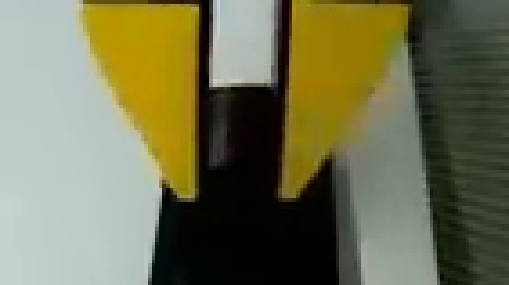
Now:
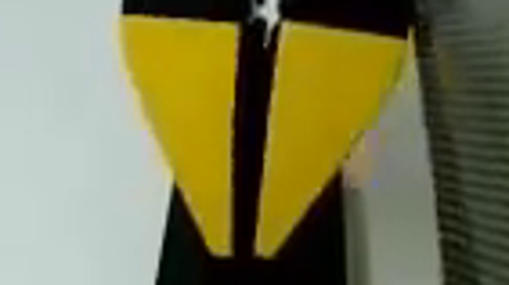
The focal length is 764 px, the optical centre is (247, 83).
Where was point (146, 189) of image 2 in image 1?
[141, 183]
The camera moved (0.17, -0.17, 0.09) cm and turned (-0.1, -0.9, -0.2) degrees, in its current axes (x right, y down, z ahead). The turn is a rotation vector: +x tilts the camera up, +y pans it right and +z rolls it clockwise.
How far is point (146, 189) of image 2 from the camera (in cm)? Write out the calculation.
Same point in image 1: (141, 183)
Lens distortion: small
With the camera's turn undone = (141, 183) rotated by (0.1, 0.9, 0.2) degrees = (153, 181)
Parallax in y = 181 - 189 = -8 px, too small to triangulate
Depth: about 18.6 cm
